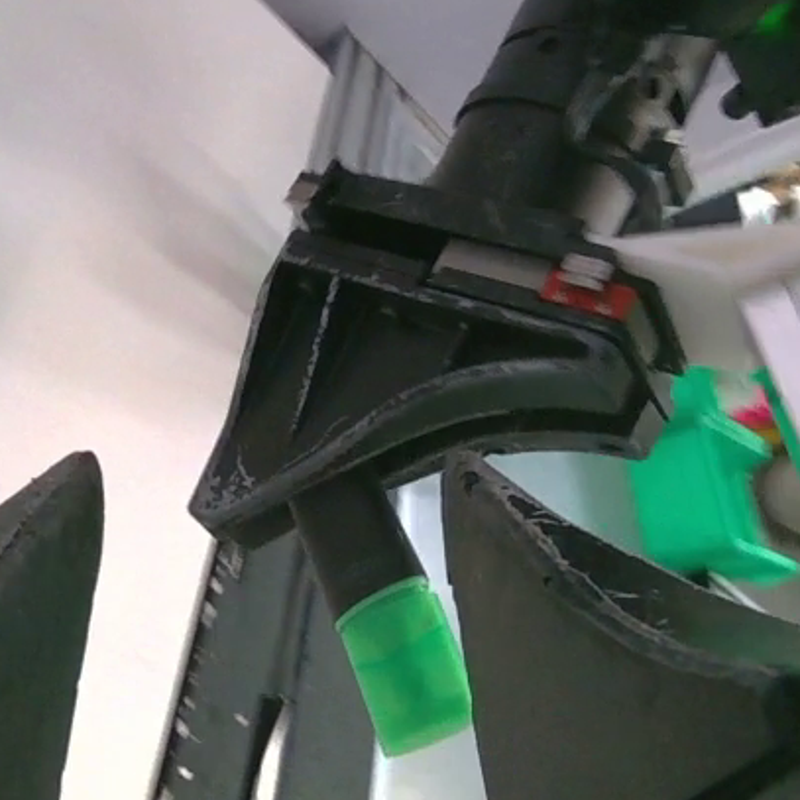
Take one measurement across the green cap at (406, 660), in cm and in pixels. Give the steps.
True span ≈ 3.5 cm
Edge pixels: (380, 590), (436, 739)
Span in pixels = √((436 - 380)² + (739 - 590)²) = 159 px
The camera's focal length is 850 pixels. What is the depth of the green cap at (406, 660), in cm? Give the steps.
Distance = focal length · true span / span in pixels = 850 · 3.5 / 159 = 18.7 cm
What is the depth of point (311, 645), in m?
0.425
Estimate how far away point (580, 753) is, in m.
0.082
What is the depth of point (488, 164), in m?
0.212
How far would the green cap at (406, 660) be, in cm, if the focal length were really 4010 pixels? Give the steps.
Distance = focal length · true span / span in pixels = 4010 · 3.5 / 159 = 88.3 cm
